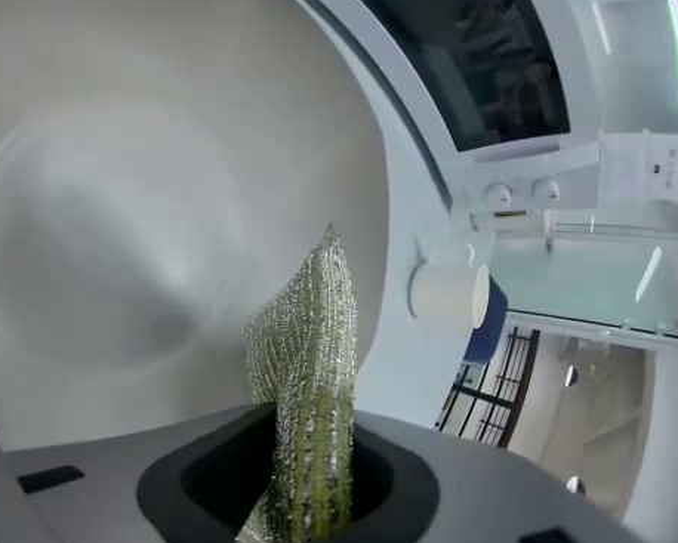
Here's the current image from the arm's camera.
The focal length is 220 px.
Q1. From where this photo was taken, how far away is the spot at pixel (x=212, y=160) in cm? Spell it out.
A1. thirteen centimetres

Q2. Okay, the spot at pixel (x=406, y=253) versus the spot at pixel (x=138, y=361): which one's closer to the camera?
A2. the spot at pixel (x=138, y=361)

Q3. distance from the spot at pixel (x=101, y=364) to the spot at pixel (x=212, y=160) in cm? Spell it out.
A3. fifteen centimetres

